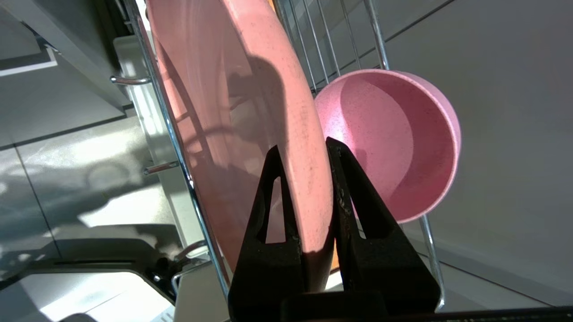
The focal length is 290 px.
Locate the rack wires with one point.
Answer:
[170, 130]

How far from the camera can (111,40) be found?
51.4cm

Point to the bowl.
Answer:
(394, 134)
